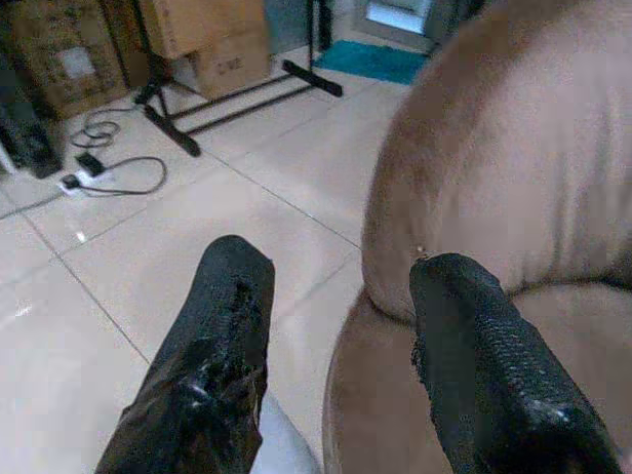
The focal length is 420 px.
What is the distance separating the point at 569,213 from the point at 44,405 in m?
0.96

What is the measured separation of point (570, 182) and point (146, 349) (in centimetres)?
84.1

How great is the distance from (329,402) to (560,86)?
40.2cm

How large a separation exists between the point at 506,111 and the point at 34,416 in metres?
0.96

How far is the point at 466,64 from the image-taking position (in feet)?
1.31

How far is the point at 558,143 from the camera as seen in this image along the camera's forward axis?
1.346ft

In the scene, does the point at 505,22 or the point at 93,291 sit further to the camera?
the point at 93,291

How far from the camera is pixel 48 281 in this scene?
1029 millimetres

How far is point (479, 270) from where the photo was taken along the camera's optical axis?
0.300ft

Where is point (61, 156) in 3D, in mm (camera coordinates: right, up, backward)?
(-858, 271, -1384)

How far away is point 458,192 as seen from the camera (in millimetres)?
383

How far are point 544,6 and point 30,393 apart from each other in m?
1.06

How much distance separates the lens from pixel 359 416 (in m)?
0.44

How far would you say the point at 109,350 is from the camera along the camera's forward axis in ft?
2.95

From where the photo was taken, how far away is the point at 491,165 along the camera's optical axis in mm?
383

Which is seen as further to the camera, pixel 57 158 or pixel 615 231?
pixel 57 158

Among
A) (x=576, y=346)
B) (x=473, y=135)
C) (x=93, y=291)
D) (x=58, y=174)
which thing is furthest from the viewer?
(x=58, y=174)

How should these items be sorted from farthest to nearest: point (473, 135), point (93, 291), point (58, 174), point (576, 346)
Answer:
point (58, 174), point (93, 291), point (576, 346), point (473, 135)

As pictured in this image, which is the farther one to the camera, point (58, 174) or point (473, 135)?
point (58, 174)

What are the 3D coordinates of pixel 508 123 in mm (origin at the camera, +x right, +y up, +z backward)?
(176, 104, -380)

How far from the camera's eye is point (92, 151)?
139.9 cm

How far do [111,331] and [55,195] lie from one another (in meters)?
0.57

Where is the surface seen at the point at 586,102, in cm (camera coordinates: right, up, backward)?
(26.6, 13.3, -40.8)
